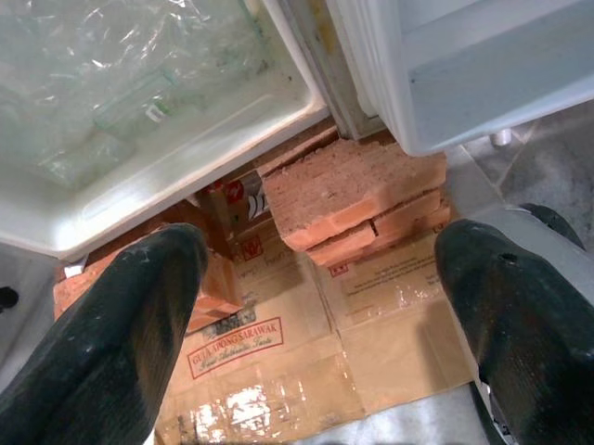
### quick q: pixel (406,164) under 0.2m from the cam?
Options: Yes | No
No

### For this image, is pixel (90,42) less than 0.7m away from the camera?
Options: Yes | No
Yes

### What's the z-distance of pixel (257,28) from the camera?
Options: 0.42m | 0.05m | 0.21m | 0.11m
0.42m

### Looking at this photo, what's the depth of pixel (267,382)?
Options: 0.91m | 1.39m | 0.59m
0.59m

